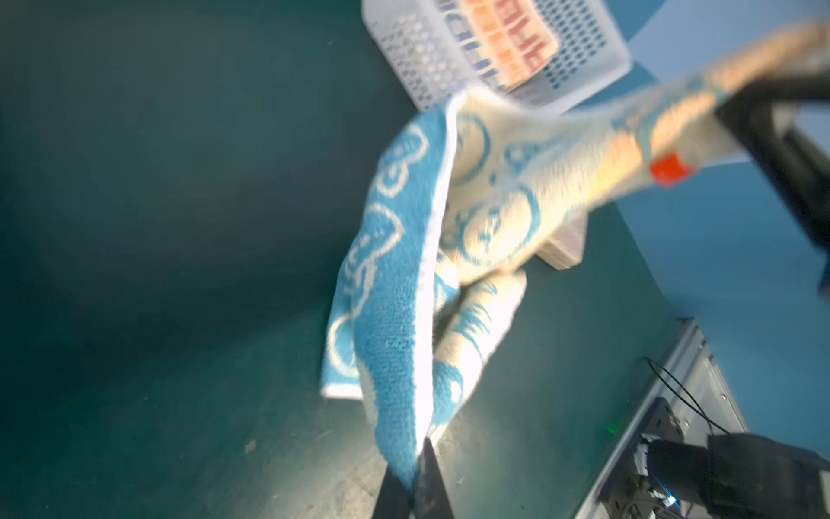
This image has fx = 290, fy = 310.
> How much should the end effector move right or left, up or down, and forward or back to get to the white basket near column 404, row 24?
Left by 0.0 cm; up by 17.0 cm; forward by 28.8 cm
